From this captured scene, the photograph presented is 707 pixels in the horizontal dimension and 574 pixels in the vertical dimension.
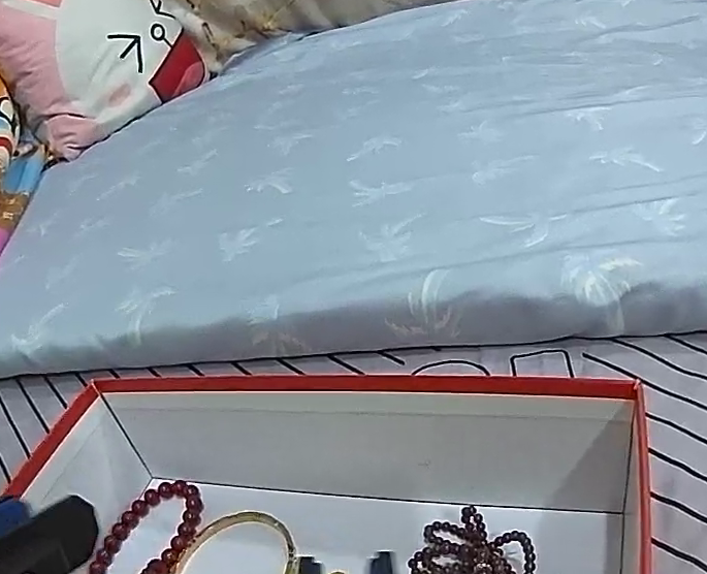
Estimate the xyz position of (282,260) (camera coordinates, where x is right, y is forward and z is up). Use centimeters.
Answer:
(-4.3, 38.6, 1.6)

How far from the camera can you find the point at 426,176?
44.7 centimetres

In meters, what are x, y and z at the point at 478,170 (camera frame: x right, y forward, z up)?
(0.086, 0.436, 0.083)

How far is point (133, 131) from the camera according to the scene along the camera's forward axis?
83.2cm

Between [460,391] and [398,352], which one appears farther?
[398,352]

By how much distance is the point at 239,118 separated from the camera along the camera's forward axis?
0.714 m

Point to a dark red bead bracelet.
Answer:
[146,552]

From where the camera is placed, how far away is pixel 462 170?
44.2 cm

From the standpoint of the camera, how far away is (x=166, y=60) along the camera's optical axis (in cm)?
95.2

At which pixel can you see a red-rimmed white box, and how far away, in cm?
(367,385), 22.4 cm

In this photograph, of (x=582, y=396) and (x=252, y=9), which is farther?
(x=252, y=9)

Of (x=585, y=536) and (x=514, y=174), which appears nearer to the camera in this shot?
(x=585, y=536)

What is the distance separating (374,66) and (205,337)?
541 mm

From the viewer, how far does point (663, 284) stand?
11.21 inches

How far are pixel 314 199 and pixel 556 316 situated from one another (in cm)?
21.2

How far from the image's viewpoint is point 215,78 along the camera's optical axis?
0.988 metres

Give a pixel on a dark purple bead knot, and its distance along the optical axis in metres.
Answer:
[476,557], 0.207 metres

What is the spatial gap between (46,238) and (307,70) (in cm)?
45.1

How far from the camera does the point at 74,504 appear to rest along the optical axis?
0.149m

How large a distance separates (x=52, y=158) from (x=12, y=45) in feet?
0.604
